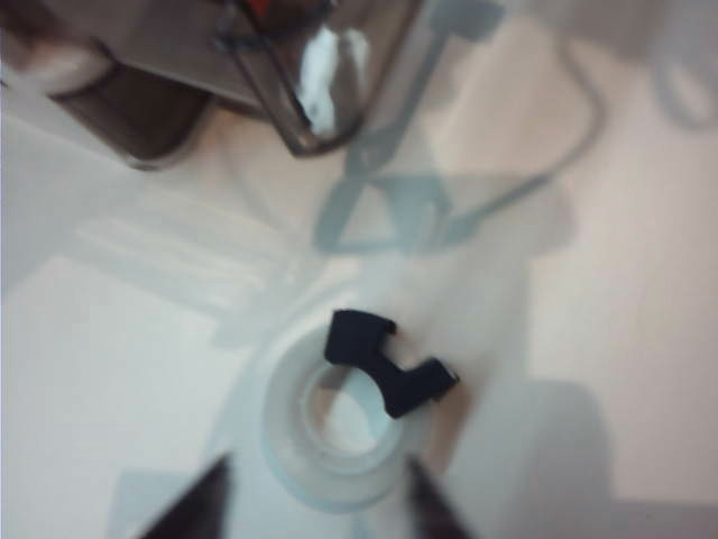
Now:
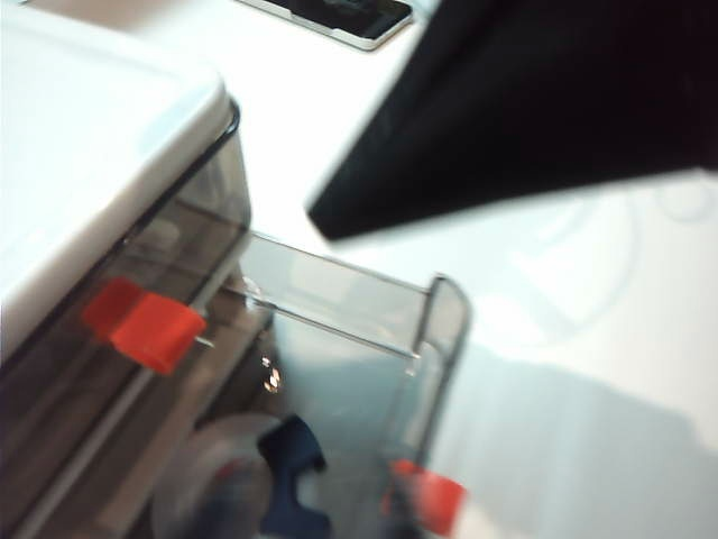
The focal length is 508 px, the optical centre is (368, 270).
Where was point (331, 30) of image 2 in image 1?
out of view
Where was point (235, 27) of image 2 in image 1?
out of view
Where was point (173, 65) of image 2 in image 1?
out of view
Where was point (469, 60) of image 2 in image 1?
out of view
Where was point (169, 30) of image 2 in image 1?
out of view
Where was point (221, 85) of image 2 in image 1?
out of view
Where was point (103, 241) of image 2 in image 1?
out of view
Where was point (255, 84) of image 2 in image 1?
out of view
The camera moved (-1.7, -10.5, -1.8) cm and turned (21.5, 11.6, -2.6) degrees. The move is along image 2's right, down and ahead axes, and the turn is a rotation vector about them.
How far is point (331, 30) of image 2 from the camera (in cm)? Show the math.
Match in image 1: out of view, so can't triangulate
Depth by eye ≈ 44.8 cm
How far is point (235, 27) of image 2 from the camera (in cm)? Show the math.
Match in image 1: out of view, so can't triangulate
Depth by eye ≈ 45.2 cm
